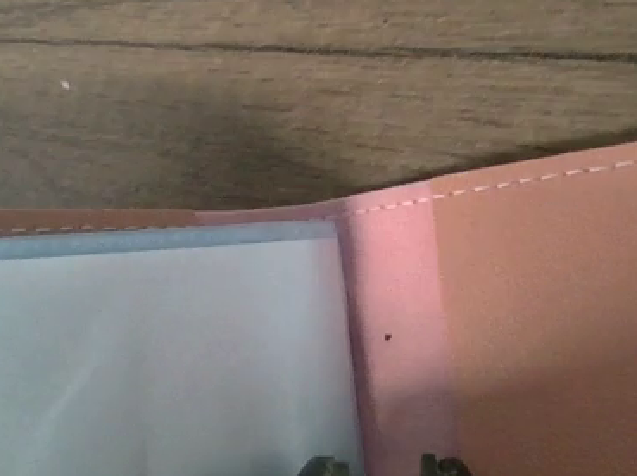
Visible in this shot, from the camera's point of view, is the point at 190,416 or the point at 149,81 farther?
the point at 149,81

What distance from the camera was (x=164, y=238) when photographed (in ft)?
0.298

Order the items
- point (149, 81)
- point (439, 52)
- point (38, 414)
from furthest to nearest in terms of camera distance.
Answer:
point (149, 81)
point (439, 52)
point (38, 414)

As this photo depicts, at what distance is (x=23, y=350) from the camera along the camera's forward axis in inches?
3.05

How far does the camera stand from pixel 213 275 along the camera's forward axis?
93 mm

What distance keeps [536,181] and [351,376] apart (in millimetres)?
40

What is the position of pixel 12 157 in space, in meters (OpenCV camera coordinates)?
(-0.069, -0.018, 0.159)

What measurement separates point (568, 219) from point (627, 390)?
2.4 centimetres

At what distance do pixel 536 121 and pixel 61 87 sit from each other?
0.104 m

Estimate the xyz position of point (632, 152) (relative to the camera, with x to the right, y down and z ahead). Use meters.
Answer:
(0.041, -0.011, 0.085)

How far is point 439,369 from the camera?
98 mm

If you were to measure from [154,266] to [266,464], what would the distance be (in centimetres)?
3.1

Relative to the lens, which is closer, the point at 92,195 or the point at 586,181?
the point at 586,181

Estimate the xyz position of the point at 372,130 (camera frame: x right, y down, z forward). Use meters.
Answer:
(0.009, -0.017, 0.107)

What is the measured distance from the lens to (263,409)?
0.093 metres

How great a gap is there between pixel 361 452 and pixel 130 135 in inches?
3.05

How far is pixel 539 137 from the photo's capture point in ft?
0.301

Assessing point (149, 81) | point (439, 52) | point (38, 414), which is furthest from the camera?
point (149, 81)

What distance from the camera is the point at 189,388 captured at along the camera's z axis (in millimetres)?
88

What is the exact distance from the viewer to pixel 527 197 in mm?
92

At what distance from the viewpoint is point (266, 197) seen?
11.8cm

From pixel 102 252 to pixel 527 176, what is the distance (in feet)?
0.186
